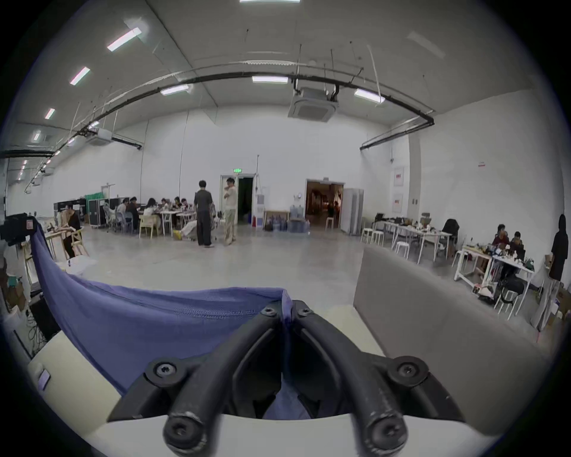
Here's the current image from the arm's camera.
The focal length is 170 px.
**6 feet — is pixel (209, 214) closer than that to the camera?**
No

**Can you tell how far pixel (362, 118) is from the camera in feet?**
20.3 feet

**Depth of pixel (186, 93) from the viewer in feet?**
14.4 feet

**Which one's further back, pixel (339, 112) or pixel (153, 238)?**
Pixel (339, 112)

